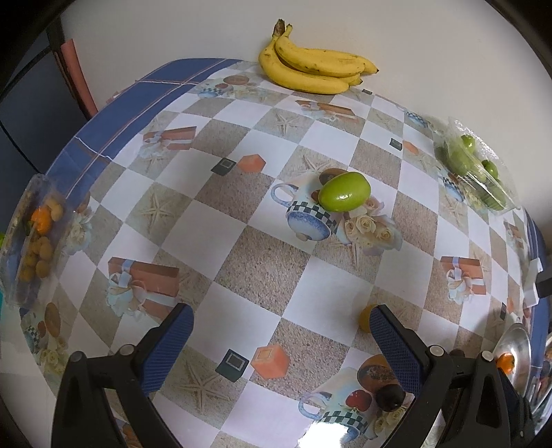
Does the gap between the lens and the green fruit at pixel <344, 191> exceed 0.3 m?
No.
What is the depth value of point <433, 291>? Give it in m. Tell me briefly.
The range from the camera to point <433, 291> is 0.181 m.
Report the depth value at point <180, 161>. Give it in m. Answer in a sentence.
The estimated depth of point <180, 161> from the camera is 0.226 m.
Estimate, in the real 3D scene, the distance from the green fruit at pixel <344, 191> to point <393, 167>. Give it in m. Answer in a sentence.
From the green fruit at pixel <344, 191> to point <393, 167> it is 0.118 m.
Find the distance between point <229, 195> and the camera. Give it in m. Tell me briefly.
The picture puts point <229, 195> at a depth of 0.210 m.
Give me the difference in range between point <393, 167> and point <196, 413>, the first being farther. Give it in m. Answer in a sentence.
The front-to-back separation from point <196, 413> back to point <393, 167> is 0.108 m.
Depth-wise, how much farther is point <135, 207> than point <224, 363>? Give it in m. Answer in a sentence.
The front-to-back separation from point <224, 363> back to point <135, 207> is 0.051 m.
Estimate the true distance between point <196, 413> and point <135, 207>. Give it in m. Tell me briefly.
The 3D distance between point <196, 413> and point <135, 207> comes to 0.223 m.
